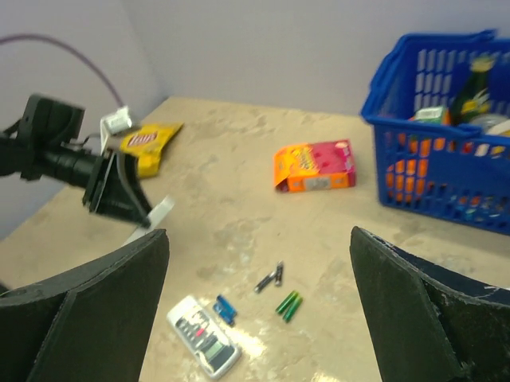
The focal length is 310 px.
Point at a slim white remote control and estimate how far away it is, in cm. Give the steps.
Pixel: (208, 342)
Endpoints: (188, 349), (216, 324)
Apparent span = √((216 - 188)² + (349 - 324)²) = 38 px
True span ≈ 5.2 cm
Distance from the camera = focal length · true span / apparent span = 310 · 5.2 / 38 = 42.4 cm
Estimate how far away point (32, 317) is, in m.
0.060
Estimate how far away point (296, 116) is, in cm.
82.8
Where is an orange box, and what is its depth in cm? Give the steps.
Pixel: (307, 166)
Endpoints: (274, 170), (354, 162)
Apparent span = √((354 - 274)² + (170 - 162)²) = 80 px
True span ≈ 15.9 cm
Distance from the camera = focal length · true span / apparent span = 310 · 15.9 / 80 = 61.6 cm
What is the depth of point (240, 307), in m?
0.498
